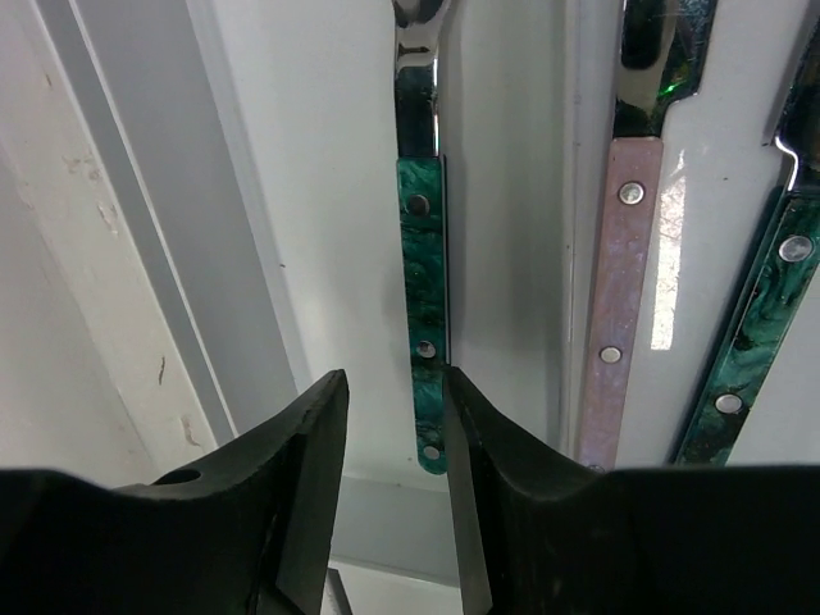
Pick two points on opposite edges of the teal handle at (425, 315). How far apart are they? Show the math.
Actual size ≈ 1.2 cm
Endpoints: (407, 316), (446, 314)
Apparent size = √((446 - 407)² + (316 - 314)²) = 39 px
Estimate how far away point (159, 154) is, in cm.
13.3
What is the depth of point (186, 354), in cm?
15.2
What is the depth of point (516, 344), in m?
0.156
